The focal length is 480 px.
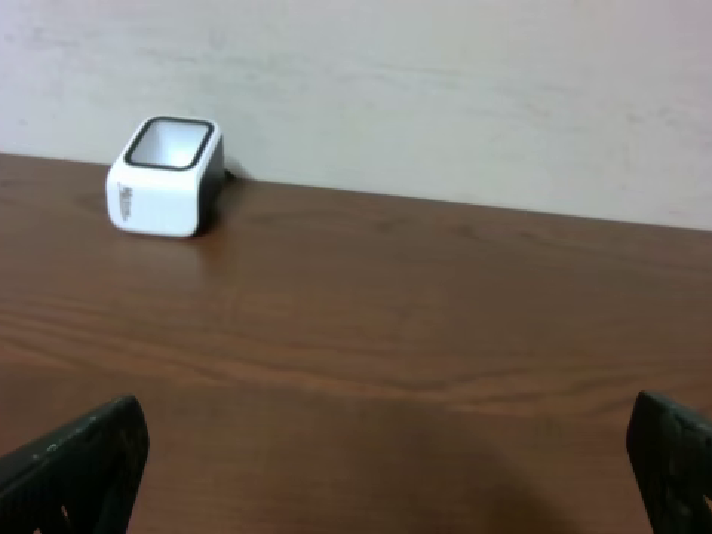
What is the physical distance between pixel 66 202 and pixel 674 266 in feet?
2.138

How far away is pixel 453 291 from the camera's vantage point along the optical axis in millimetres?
426

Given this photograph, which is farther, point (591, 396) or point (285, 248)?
point (285, 248)

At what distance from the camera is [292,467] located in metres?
0.269

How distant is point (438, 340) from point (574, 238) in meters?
0.262

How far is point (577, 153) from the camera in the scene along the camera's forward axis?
545 millimetres

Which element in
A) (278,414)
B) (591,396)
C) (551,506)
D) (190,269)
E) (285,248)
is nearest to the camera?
(551,506)

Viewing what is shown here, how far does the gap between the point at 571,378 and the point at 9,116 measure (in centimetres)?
67.5

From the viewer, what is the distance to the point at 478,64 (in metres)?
0.508

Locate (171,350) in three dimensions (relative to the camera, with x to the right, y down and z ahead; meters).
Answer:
(-0.129, 0.059, 0.344)

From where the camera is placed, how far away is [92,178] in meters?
0.578

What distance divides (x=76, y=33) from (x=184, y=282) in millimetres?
335

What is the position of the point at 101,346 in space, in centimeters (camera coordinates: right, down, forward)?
(-17.7, 5.5, 34.4)

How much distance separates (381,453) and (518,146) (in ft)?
1.326

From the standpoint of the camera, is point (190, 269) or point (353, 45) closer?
point (190, 269)

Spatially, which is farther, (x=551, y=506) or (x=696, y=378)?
(x=696, y=378)

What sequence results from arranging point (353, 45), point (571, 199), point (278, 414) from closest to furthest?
point (278, 414) → point (353, 45) → point (571, 199)

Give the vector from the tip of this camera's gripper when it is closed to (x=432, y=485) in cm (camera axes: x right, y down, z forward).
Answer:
(3.8, 8.6, 16.9)

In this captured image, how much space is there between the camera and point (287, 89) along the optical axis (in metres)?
0.542

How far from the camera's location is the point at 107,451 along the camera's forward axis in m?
0.084

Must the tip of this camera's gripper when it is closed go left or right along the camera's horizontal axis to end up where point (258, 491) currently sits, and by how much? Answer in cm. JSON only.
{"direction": "left", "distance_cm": 5.5}

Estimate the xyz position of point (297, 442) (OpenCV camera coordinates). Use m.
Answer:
(-0.034, 0.103, 0.283)

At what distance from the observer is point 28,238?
45.9 centimetres

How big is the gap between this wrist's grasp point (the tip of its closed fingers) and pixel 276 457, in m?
0.200

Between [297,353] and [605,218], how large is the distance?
441mm

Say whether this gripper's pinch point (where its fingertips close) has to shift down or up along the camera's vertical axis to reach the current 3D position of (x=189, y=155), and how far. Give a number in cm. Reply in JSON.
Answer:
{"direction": "up", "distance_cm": 14.4}

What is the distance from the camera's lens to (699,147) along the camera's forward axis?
52.8 cm
